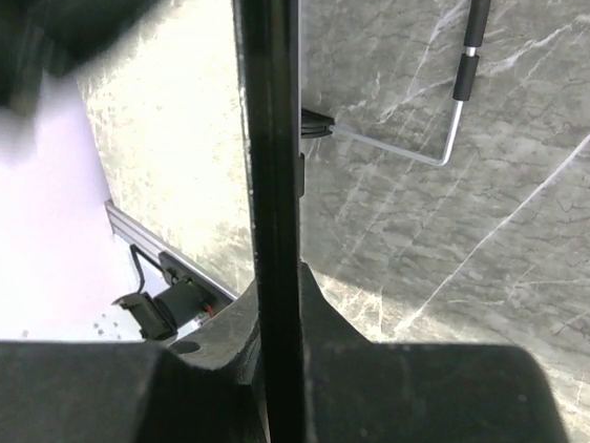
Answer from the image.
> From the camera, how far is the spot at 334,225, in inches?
15.3
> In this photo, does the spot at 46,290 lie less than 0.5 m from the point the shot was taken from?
No.
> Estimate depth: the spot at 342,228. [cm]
38.2
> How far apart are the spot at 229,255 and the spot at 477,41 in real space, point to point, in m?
0.408
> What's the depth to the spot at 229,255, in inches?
22.0
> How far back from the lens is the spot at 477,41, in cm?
23.2
